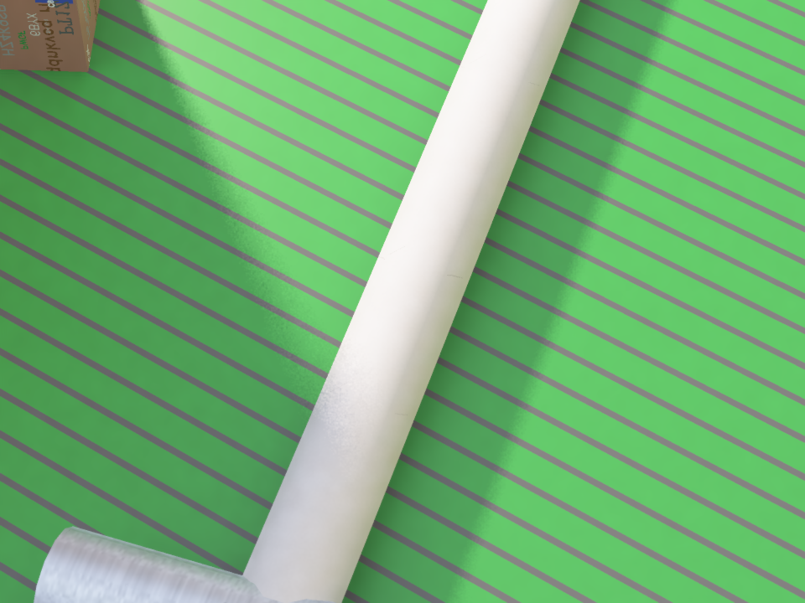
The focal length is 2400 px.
So how far away from us is the spot at x=102, y=446 in this picture? Round it. Spell it out.
Sixty-two centimetres
Depth to the spot at x=438, y=260, please. Round it. Spell it out.
Sixty-two centimetres
How far do you reckon the spot at x=451, y=248 is from the spot at x=730, y=144? Round it. Spell it out.
Ten centimetres
What's the z-distance of the spot at x=490, y=152 from the camera? Round it. Spell it out.
Sixty-four centimetres
